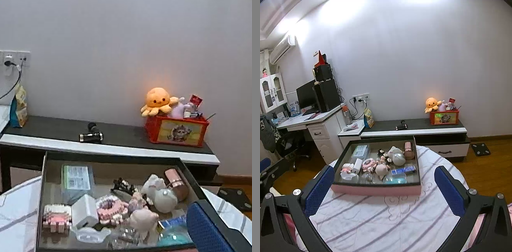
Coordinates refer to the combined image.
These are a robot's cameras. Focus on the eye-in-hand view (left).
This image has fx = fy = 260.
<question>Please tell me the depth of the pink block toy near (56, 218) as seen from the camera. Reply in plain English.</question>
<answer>As far as I can tell, the pink block toy near (56, 218) is 0.35 m from the camera.</answer>
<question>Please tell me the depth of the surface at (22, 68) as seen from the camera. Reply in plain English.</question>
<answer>As far as I can tell, the surface at (22, 68) is 1.38 m from the camera.</answer>
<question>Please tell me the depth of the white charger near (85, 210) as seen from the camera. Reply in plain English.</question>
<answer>As far as I can tell, the white charger near (85, 210) is 0.37 m from the camera.</answer>
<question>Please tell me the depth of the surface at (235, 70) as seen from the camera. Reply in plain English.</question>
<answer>As far as I can tell, the surface at (235, 70) is 1.56 m from the camera.</answer>
